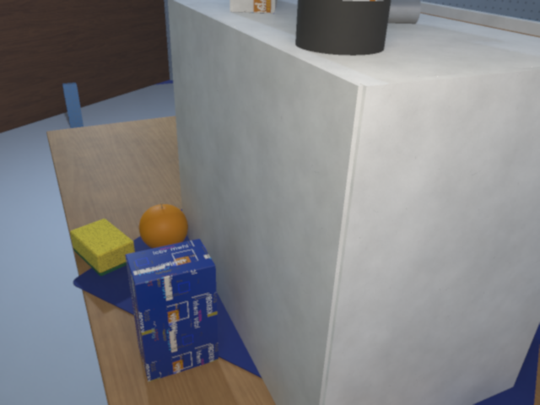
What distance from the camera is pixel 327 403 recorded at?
43.5 centimetres

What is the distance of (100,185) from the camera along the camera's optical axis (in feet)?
3.398

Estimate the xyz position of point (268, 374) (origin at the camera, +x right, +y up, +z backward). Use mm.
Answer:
(-2, -205, -561)

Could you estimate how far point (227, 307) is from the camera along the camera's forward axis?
68.7 cm

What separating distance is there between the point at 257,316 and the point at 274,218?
0.161m

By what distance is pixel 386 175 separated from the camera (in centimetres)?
33.2

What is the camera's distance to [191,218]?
2.642 feet

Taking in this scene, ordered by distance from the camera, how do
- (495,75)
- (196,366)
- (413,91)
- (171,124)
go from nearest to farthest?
(413,91), (495,75), (196,366), (171,124)

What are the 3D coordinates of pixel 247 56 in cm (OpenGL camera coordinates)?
(-2.1, 13.9, -45.0)

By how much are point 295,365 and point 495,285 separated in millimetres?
213

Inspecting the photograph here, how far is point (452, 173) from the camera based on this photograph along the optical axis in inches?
14.16

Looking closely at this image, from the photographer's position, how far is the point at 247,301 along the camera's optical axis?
589 millimetres

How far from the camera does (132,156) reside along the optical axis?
117.6 cm

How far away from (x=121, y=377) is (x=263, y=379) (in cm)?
17.7

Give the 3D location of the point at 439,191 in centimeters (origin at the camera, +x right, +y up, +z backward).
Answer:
(13.1, 0.8, -36.3)

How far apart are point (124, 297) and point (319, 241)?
438 mm

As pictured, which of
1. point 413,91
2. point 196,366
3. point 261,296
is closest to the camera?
point 413,91

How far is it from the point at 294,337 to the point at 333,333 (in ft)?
0.272

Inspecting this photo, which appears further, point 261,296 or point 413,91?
point 261,296

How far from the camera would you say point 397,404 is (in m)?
0.490

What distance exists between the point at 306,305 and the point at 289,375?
11.5 cm

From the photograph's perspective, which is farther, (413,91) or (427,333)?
(427,333)
